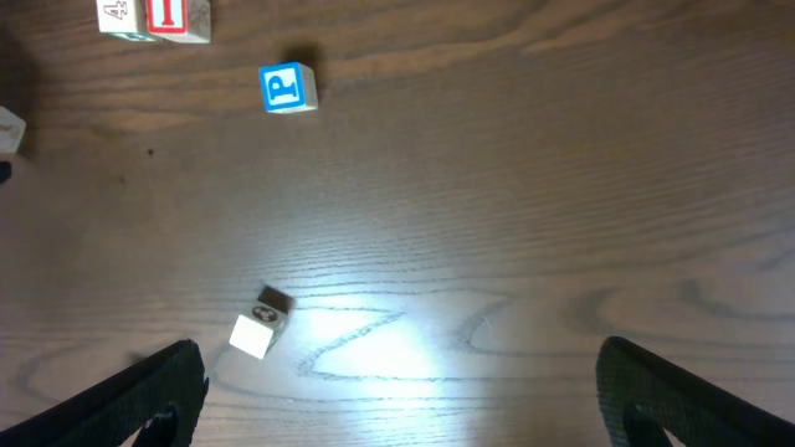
Q: The pale cube near <114, 19> — how far ahead of the fingertips along the approach axis?
A: 24 cm
B: 38 cm
A: A
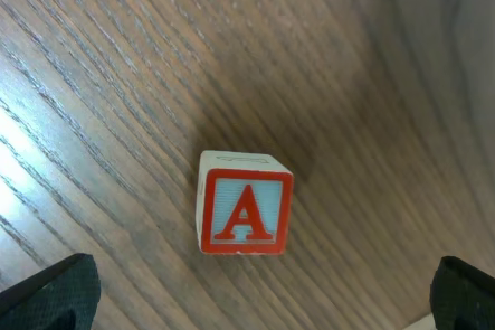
Q: The cube near <245, 185> — how far ahead of the fingertips along the approach axis?
A: 6 cm
B: 3 cm
C: 25 cm
D: 13 cm
A: B
